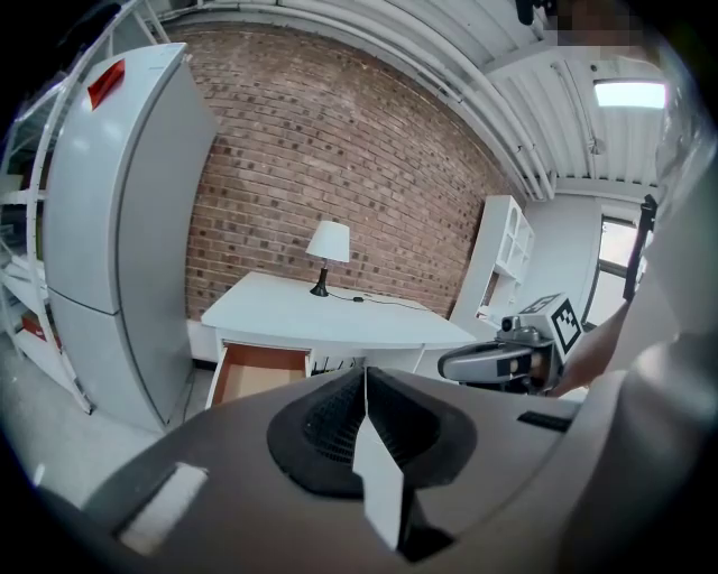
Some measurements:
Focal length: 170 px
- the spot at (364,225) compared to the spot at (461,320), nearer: spot at (364,225)
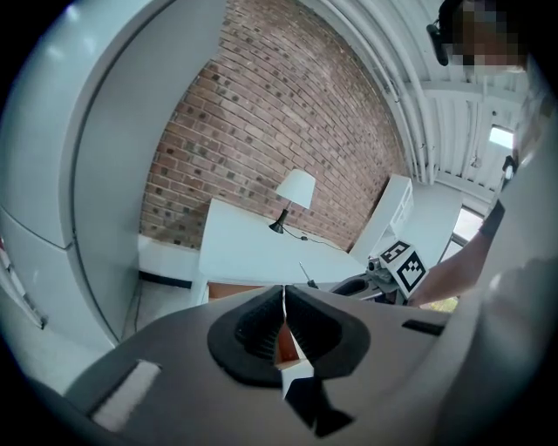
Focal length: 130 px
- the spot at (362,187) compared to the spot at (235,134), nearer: spot at (235,134)
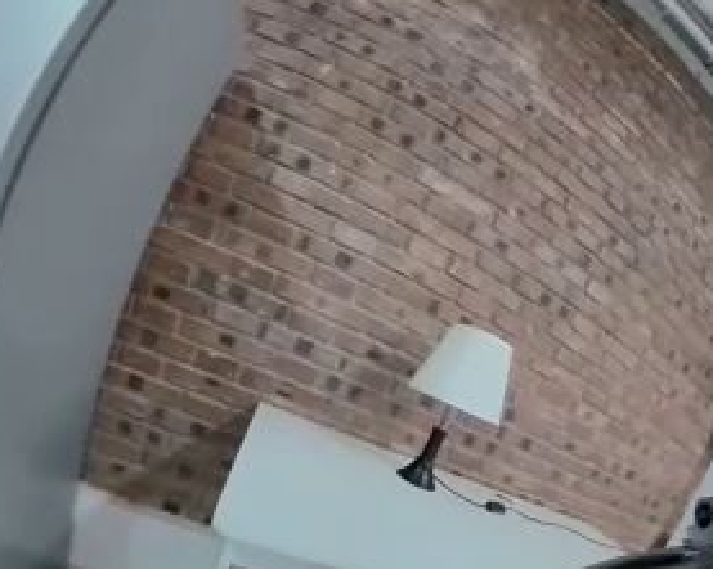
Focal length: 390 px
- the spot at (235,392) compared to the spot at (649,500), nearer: spot at (235,392)
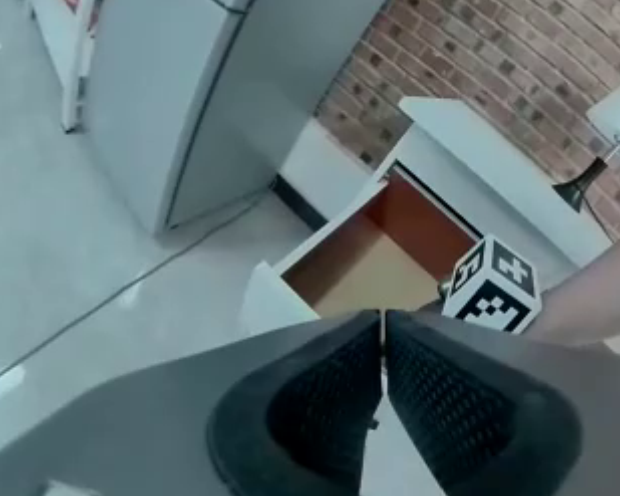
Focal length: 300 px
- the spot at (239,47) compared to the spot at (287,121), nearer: spot at (239,47)
